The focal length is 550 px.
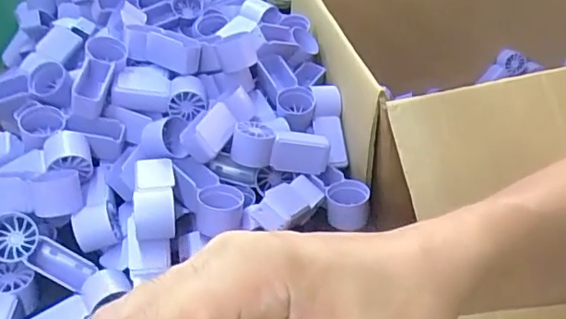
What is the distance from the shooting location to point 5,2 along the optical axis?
158.2 centimetres

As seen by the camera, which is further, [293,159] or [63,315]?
[293,159]

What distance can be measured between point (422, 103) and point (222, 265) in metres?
0.327

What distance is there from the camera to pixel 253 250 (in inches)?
7.00

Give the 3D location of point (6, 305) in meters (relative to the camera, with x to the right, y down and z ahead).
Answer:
(-0.216, 0.115, 0.432)

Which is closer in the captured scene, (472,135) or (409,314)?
(409,314)

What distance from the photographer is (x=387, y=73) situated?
1.157 m

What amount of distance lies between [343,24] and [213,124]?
58.6 cm

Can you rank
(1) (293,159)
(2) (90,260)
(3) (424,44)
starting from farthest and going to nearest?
(3) (424,44), (1) (293,159), (2) (90,260)

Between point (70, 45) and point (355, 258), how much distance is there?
0.574 metres

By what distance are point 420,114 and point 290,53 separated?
0.202m

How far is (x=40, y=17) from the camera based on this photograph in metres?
0.751

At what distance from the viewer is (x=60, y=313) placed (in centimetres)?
43.0

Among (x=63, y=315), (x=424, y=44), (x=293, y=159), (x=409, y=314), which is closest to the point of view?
(x=409, y=314)

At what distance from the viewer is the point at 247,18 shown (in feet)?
2.059

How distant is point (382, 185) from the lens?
0.537m

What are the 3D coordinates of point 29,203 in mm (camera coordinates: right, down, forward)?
(-212, 37, 459)

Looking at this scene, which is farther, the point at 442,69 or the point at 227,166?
the point at 442,69

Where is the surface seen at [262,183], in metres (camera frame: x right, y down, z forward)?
(-0.021, 0.024, 0.562)

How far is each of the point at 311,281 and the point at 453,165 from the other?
1.021 feet

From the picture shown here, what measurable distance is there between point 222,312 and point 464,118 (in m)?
0.350

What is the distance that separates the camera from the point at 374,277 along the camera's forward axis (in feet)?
0.621

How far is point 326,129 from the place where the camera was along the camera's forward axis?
57.6cm
